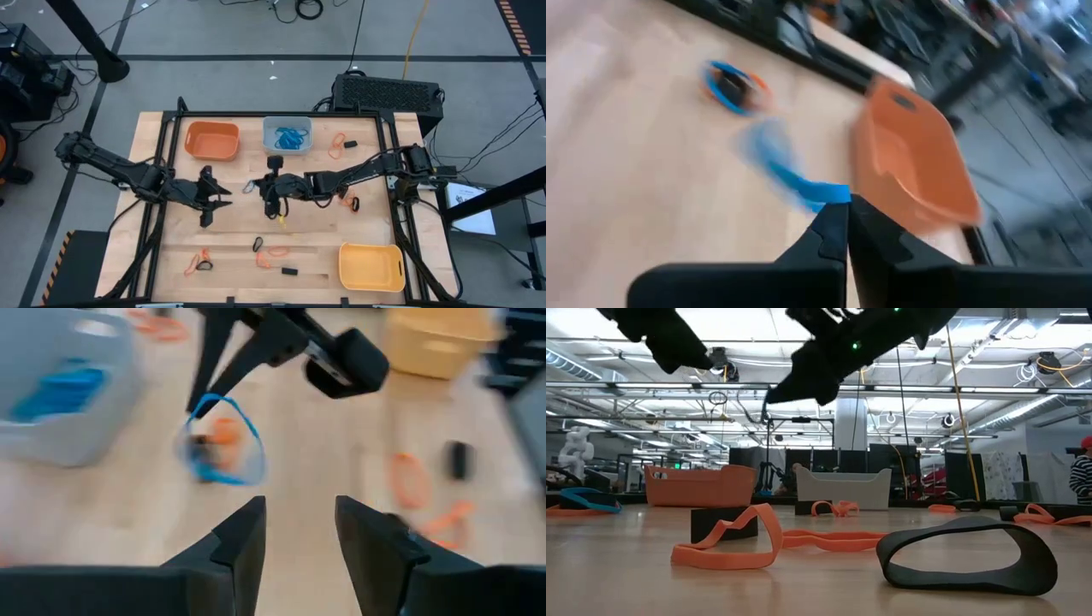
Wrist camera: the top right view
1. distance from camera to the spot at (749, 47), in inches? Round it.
16 in.
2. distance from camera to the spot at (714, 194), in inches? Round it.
10 in.
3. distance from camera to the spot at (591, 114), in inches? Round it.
9 in.
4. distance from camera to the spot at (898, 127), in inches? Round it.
18 in.
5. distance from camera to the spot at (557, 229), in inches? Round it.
7 in.
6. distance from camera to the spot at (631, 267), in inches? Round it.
7 in.
